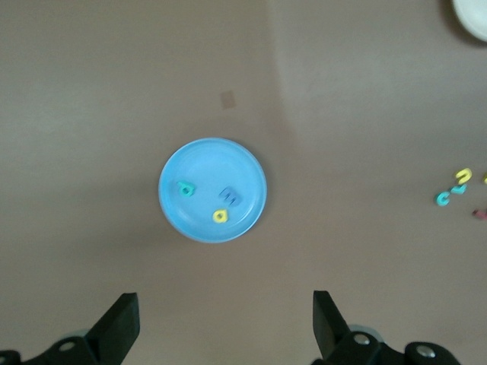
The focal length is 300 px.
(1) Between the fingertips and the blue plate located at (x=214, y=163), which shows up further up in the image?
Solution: The blue plate located at (x=214, y=163).
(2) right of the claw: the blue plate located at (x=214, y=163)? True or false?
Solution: False.
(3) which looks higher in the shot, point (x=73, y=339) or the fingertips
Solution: The fingertips.
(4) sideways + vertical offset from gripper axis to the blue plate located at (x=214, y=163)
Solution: 5.0 centimetres left / 6.9 centimetres up.
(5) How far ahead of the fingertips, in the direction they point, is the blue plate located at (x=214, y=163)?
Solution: 40.1 centimetres.
